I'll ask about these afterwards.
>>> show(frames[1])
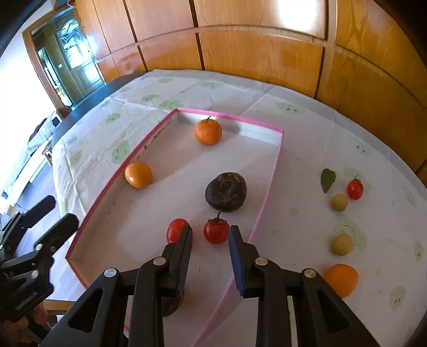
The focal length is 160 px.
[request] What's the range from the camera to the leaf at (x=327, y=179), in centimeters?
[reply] 18.6cm
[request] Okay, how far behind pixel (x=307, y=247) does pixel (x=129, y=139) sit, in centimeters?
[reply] 13.7cm
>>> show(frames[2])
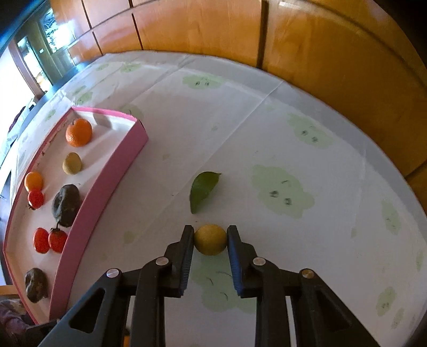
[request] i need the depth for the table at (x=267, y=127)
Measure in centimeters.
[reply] 17.3cm
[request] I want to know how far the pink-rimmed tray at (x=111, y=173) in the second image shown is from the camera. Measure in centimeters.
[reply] 13.6cm
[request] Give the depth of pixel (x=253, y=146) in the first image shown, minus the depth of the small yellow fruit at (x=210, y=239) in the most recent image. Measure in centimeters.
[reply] 11.8cm
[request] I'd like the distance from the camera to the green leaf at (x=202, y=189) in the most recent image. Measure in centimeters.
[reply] 13.7cm
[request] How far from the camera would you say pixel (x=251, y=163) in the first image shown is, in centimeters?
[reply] 21.6cm
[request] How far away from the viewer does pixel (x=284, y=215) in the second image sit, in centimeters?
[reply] 13.5cm
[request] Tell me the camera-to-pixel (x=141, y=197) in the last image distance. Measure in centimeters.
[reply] 14.6cm
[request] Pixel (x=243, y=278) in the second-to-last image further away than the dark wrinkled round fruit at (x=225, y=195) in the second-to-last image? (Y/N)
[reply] N
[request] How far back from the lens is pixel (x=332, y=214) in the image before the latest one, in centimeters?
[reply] 16.8cm
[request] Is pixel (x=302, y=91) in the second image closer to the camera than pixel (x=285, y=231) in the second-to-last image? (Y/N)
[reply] N
